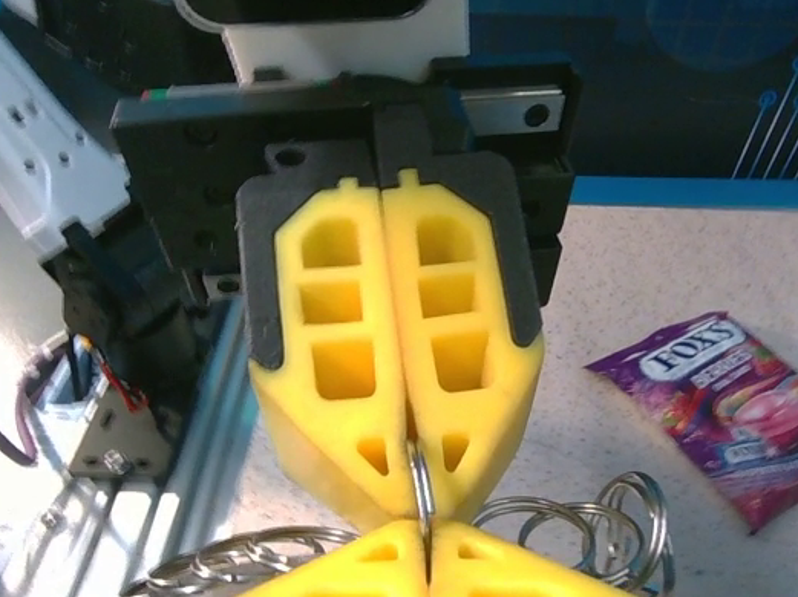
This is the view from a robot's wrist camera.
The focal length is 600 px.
The sweet packet lies to the gripper's right.
The range from the camera to the sweet packet is 41 cm.
